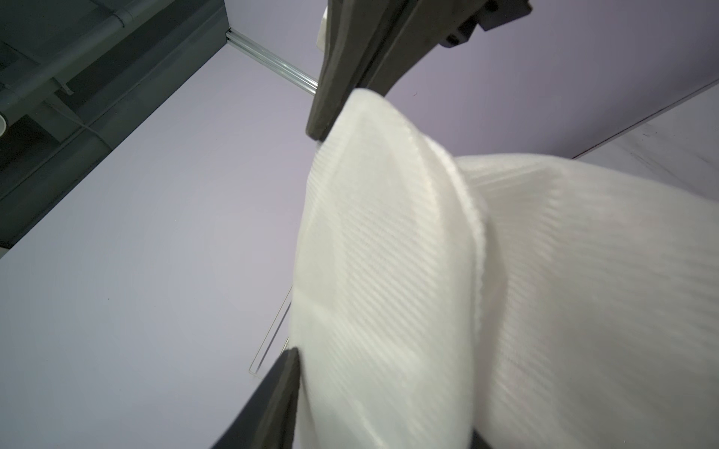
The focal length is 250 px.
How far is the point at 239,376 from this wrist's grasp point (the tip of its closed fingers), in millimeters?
530

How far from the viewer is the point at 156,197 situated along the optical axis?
0.571 m

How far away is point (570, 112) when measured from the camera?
22.06 inches

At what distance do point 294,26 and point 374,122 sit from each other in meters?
0.752

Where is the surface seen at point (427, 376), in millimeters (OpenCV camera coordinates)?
(17, 33, 57)

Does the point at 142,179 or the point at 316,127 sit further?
the point at 142,179

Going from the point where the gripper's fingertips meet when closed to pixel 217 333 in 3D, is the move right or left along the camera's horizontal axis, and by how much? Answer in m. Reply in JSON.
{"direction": "left", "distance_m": 0.281}

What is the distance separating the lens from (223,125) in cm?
66.7

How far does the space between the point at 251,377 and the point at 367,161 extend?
23.04 inches

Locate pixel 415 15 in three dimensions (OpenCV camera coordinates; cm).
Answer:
(1.8, -5.7, 7.5)

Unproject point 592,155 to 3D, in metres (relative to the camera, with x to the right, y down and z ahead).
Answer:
(0.512, -0.131, 0.538)

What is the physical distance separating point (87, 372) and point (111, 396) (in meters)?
0.061

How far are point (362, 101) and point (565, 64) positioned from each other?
651 millimetres

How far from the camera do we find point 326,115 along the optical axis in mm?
89

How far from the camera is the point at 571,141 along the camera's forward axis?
2.003 ft

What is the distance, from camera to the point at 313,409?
0.273ft

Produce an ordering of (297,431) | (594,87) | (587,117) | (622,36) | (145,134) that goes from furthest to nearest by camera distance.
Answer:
(145,134) > (587,117) > (594,87) > (622,36) > (297,431)

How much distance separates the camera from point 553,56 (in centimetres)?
49.4

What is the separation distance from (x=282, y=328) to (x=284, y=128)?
49.0cm

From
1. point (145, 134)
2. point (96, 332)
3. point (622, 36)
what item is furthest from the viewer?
point (145, 134)

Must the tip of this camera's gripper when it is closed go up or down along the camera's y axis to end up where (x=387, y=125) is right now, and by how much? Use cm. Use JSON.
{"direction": "up", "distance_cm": 7.1}

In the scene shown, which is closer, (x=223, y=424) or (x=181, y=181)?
(x=223, y=424)

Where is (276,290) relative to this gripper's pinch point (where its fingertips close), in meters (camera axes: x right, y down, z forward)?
(-0.174, 0.098, 0.477)

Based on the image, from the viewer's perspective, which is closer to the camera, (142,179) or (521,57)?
(521,57)

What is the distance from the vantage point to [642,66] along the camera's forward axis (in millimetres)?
456

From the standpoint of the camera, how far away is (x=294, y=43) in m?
0.685

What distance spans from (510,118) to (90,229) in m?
0.974
